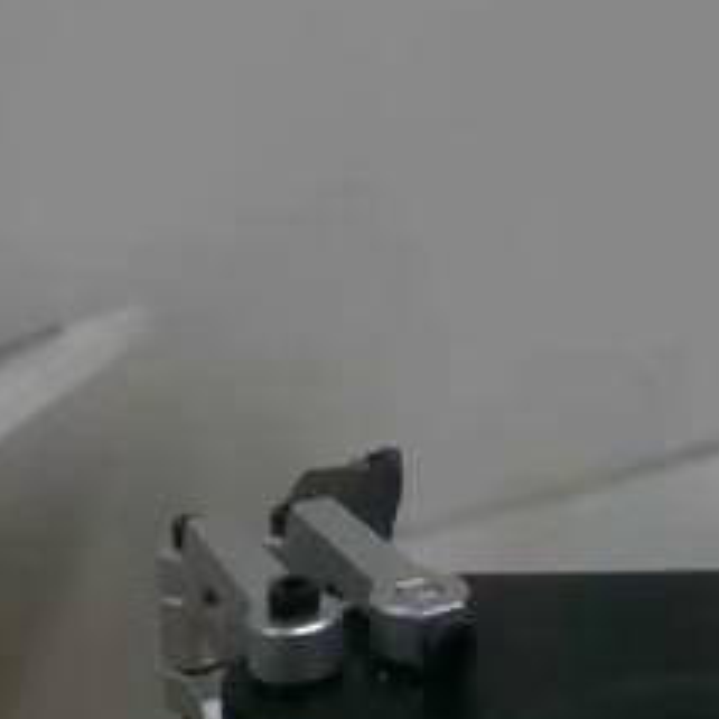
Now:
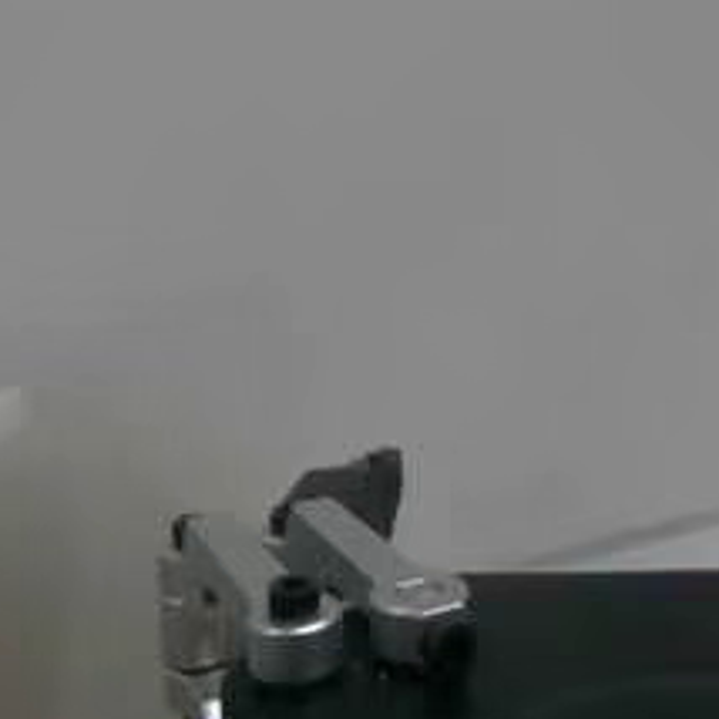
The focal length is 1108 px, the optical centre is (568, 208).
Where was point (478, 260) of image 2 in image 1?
[582, 166]
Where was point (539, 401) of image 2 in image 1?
[645, 306]
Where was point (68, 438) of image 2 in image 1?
[187, 354]
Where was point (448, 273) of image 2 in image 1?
[552, 181]
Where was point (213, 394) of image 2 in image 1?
[325, 308]
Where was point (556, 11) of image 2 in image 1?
out of view
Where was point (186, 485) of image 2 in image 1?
[301, 397]
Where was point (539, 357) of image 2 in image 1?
[644, 262]
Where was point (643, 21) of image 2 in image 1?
out of view
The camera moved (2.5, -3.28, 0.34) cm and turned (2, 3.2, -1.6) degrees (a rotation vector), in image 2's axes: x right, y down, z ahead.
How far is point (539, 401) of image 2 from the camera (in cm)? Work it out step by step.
Same point in image 1: (645, 306)
Lens distortion: small
With the camera's turn undone = (645, 306) rotated by (-2, -3.2, 1.6) degrees = (580, 346)
Disparity in y = 346 - 401 = -55 px
Pixels from centre = 346 - 208 = 138 px
Depth = (focal length · move down - pixels from centre · move ahead) / disparity = (1108 · (-3.28) - 138 · 0.34) / (-55) = (-3634.24 - 46.92) / (-55) = -3681.16 / (-55) = 66.9 cm
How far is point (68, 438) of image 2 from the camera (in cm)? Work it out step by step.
Same point in image 1: (187, 354)
Lens distortion: small
With the camera's turn undone = (187, 354) rotated by (-2, -3.2, 1.6) degrees = (110, 385)
Disparity in y = 385 - 438 = -53 px
Pixels from centre = 385 - 208 = 177 px
Depth = (focal length · move down - pixels from centre · move ahead) / disparity = (1108 · (-3.28) - 177 · 0.34) / (-53) = (-3634.24 - 60.18) / (-53) = -3694.42 / (-53) = 69.7 cm
